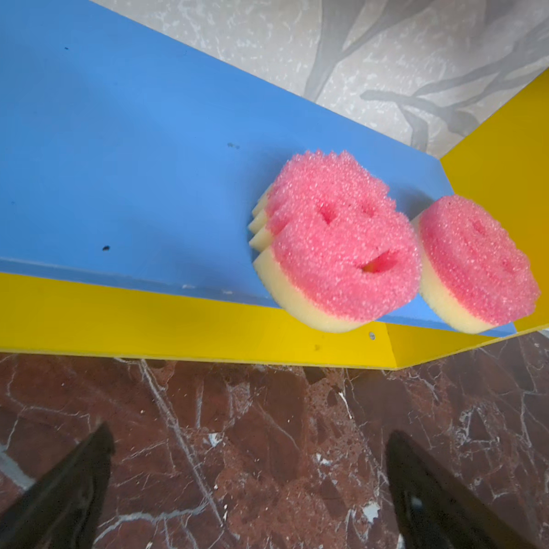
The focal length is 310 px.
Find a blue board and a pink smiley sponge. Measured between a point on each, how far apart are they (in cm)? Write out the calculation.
Blue board: pixel (28, 138), depth ~ 15.4 cm
Pink smiley sponge: pixel (336, 264), depth ~ 15.4 cm
Offset in the image plane ~ 16.5 cm
Depth offset = 15.4 - 15.4 = 0.0 cm
Straight-line distance = sqrt(offset in the image plane**2 + depth offset**2) = sqrt(16.5**2 + 0.0**2) = 16.5 cm
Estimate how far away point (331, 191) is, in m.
0.177
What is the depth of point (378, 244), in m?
0.175
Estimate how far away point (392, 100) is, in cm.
40.6
